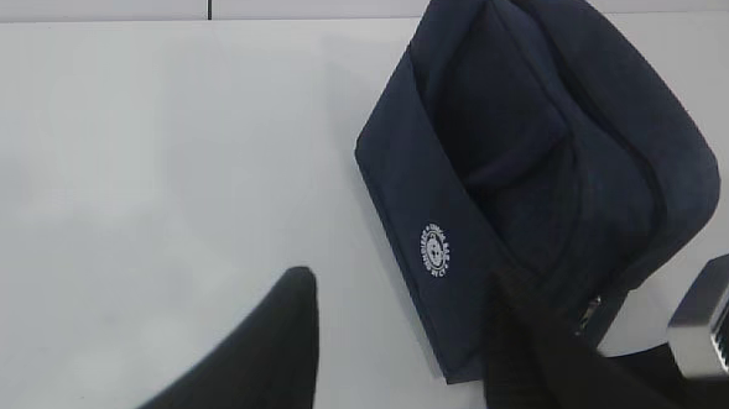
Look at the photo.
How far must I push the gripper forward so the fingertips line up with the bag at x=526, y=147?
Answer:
210 millimetres
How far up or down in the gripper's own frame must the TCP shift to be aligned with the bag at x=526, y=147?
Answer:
Down 45 millimetres
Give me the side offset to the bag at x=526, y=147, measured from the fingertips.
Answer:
Right 71 millimetres
